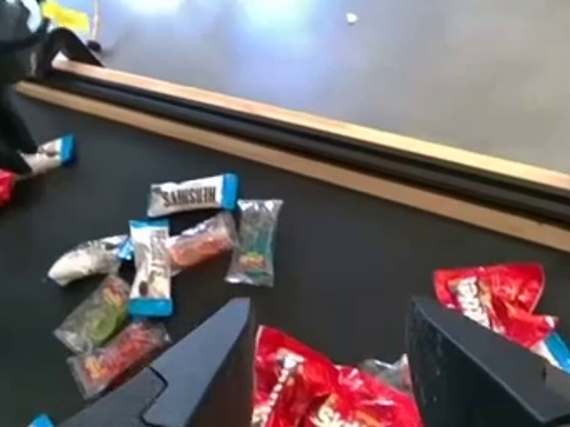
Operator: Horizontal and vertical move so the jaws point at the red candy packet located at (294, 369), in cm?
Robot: left 0.6 and down 15.8
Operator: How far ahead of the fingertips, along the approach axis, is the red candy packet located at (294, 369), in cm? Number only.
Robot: 20.5
